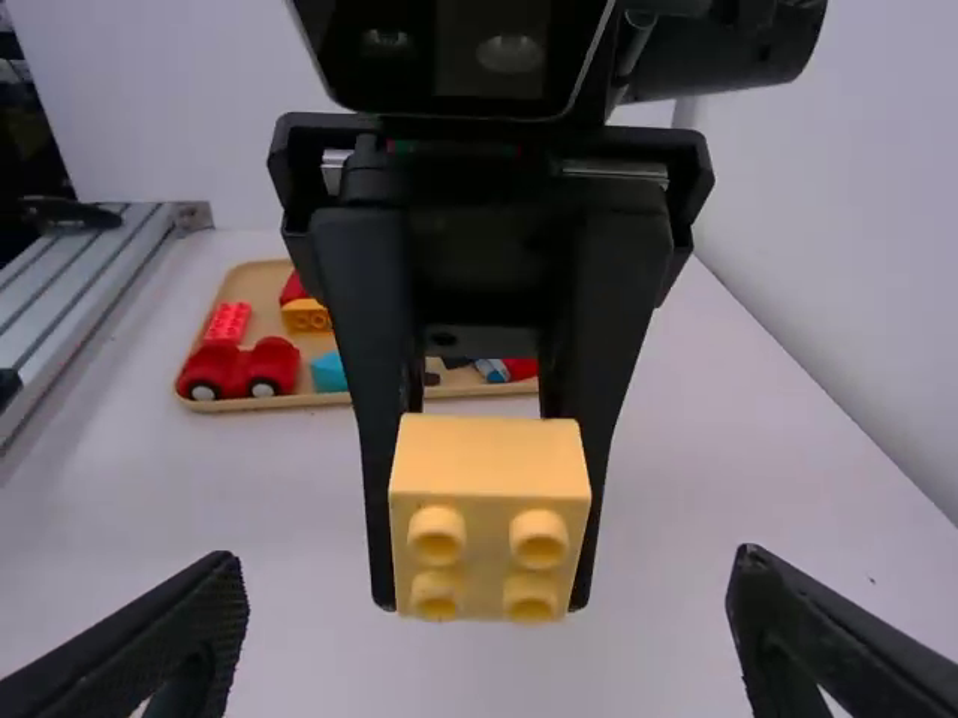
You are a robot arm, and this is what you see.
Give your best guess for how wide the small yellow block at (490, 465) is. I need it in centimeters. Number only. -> 3
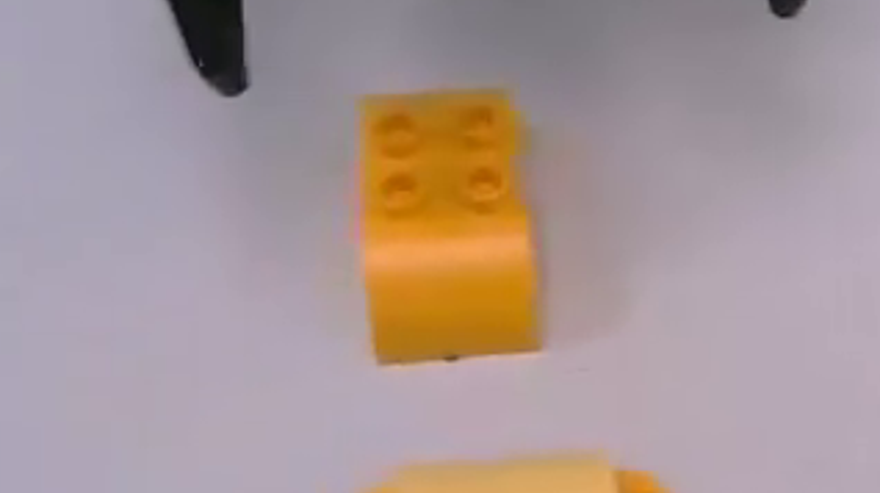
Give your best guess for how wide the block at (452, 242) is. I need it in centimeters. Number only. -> 3
